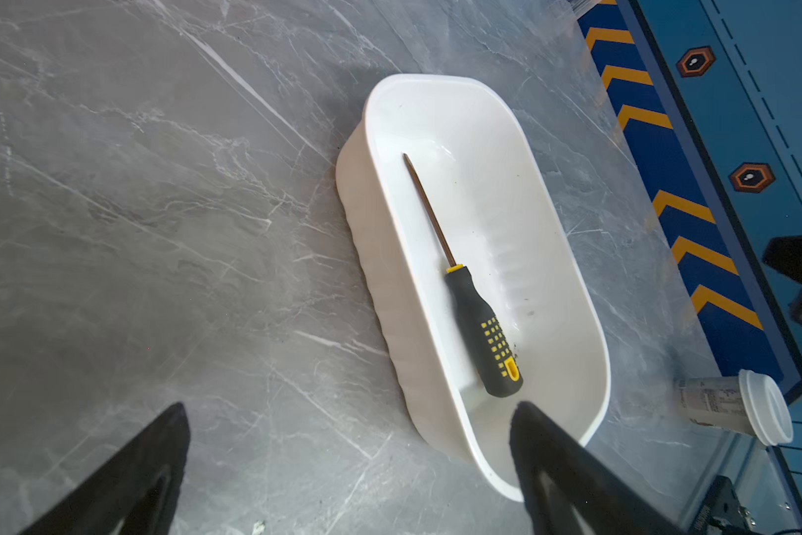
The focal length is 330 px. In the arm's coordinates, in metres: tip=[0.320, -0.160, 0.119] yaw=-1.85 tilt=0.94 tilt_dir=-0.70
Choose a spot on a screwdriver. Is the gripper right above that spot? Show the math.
Screwdriver: pixel (474, 311)
Going straight down, the gripper lands at: (255, 399)
Offset right in the image ~ 0.155 m
Offset up in the image ~ 0.052 m
Image right, in the arm's axes = (cos(yaw), sin(yaw)) = (cos(-1.85), sin(-1.85)) = (-0.276, -0.961)
Image up, in the arm's axes = (-sin(yaw), cos(yaw)) = (0.961, -0.276)
Move = offset right * image right + offset up * image up = 0.155 * (-0.276, -0.961) + 0.052 * (0.961, -0.276) = (0.007, -0.163) m
Goal = tip + move = (0.320, -0.160) + (0.007, -0.163) = (0.327, -0.323) m
Length of the move = sqrt(0.007**2 + (-0.163)**2) = 0.163 m
Lined up (within 0.02 m)? 0.163 >= 0.02, so no
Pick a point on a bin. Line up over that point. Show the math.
Bin: pixel (481, 157)
Going straight down, the gripper lands at: (255, 399)
Offset right in the image ~ 0.175 m
Offset up in the image ~ 0.179 m
Image right, in the arm's axes = (cos(yaw), sin(yaw)) = (cos(-1.85), sin(-1.85)) = (-0.276, -0.961)
Image up, in the arm's axes = (-sin(yaw), cos(yaw)) = (0.961, -0.276)
Move = offset right * image right + offset up * image up = 0.175 * (-0.276, -0.961) + 0.179 * (0.961, -0.276) = (0.124, -0.218) m
Goal = tip + move = (0.320, -0.160) + (0.124, -0.218) = (0.444, -0.378) m
Length of the move = sqrt(0.124**2 + (-0.218)**2) = 0.251 m
Lined up before moving (within 0.02 m)? 0.251 >= 0.02, so no
